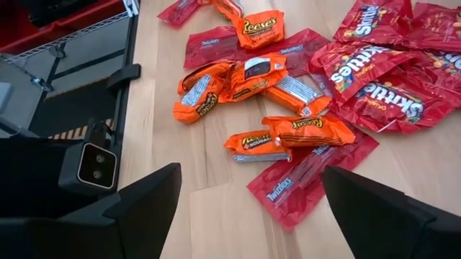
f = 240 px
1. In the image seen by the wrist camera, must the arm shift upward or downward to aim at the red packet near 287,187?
down
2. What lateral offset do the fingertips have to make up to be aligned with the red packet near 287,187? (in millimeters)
right by 37
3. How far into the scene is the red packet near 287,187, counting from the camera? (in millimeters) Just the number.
200
